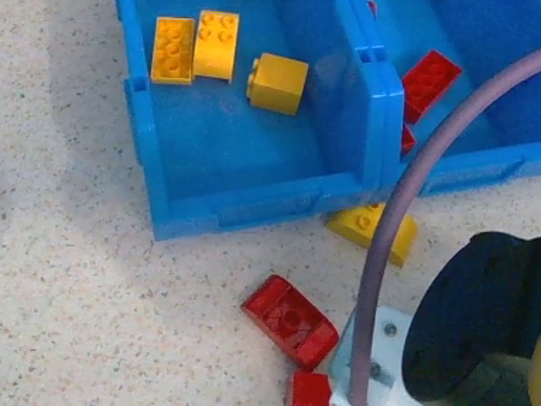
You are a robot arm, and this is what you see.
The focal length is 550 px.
Prompt: If you stretched a string from the spot at (346, 51) straight to the spot at (129, 180), how long would it be?
Response: 19 centimeters

Prompt: what is distance between the spot at (349, 292) and the spot at (312, 314)
Response: 4 centimeters

Prompt: Tell me the distance between the camera and the spot at (451, 178).
Response: 40 centimeters

Prompt: Less than 61 centimeters from the camera: is that where the spot at (312, 314) is? Yes or no?
Response: Yes

Prompt: Check if the spot at (105, 136) is closer to camera than the spot at (346, 51). Yes or no?
Response: No

Prompt: Any idea how far the spot at (218, 361) is from the spot at (105, 136)?
Response: 19 centimeters

Prompt: how about the spot at (218, 361), is it farther than 30 centimeters from the camera
Yes or no?
Response: Yes

Prompt: What's the distance from my viewpoint to the spot at (129, 180)?
Response: 41 centimeters

